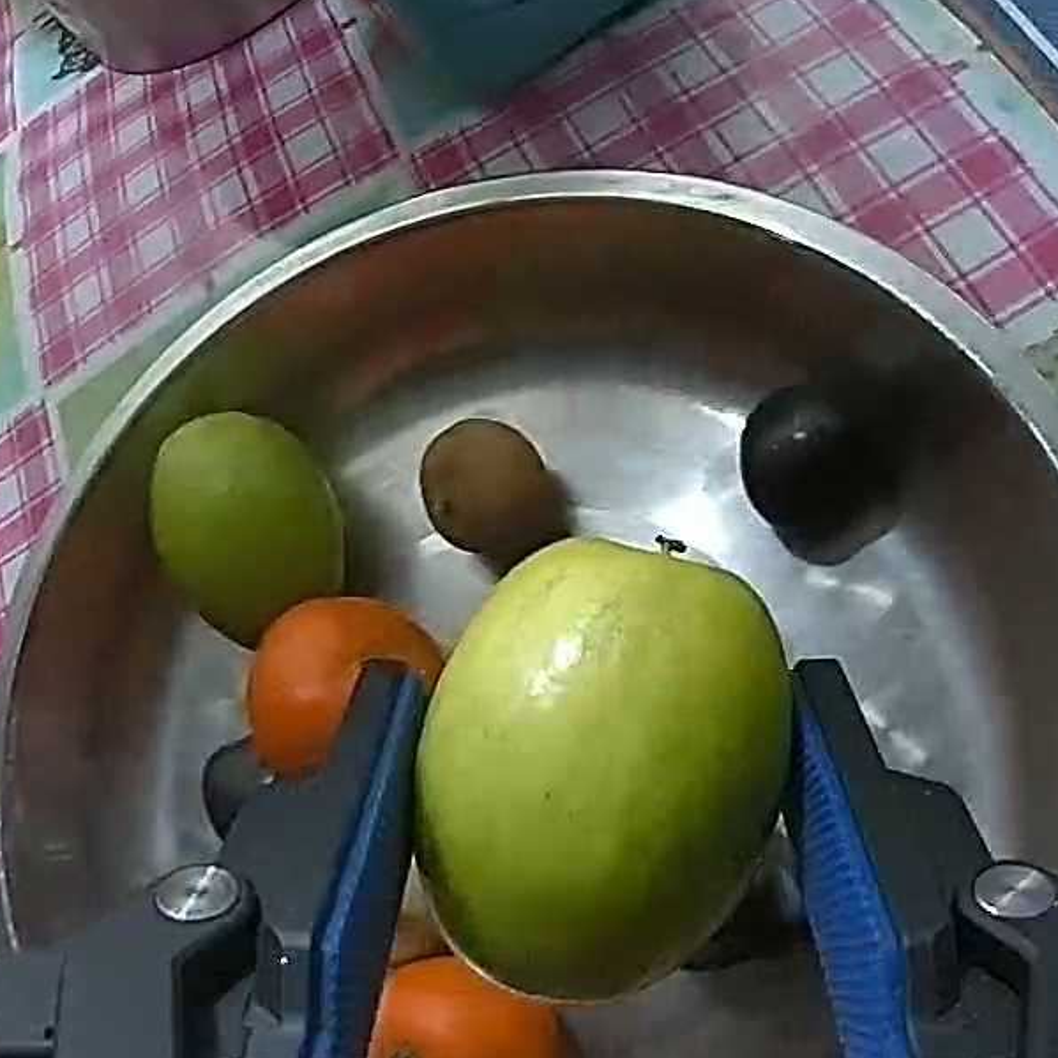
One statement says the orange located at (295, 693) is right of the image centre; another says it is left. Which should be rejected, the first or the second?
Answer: the first
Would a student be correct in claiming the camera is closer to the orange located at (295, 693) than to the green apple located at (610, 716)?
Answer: no
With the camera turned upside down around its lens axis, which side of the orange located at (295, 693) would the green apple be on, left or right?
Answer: left
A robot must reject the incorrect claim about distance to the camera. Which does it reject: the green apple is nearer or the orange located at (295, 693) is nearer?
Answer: the orange is nearer
